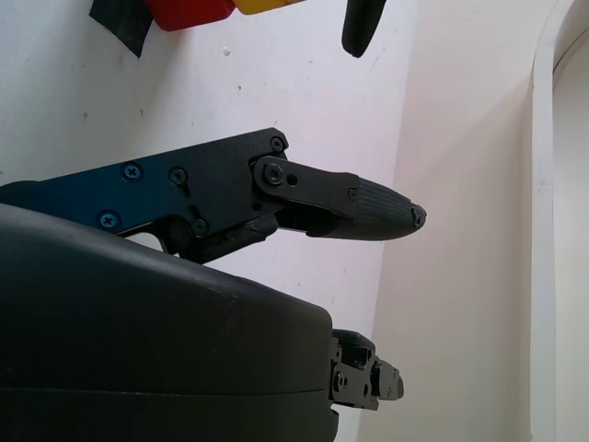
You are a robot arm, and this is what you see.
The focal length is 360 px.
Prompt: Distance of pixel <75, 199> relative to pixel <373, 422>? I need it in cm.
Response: My estimate is 87.1 centimetres.

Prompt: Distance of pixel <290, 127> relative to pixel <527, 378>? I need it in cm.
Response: My estimate is 68.8 centimetres.

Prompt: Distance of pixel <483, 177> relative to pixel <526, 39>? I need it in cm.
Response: My estimate is 36.4 centimetres.

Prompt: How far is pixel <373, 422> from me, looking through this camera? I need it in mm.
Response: Roughly 792 millimetres from the viewpoint.

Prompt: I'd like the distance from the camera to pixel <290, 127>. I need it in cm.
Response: 35.3 centimetres, roughly.

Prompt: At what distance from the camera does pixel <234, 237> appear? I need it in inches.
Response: Roughly 3.6 inches.

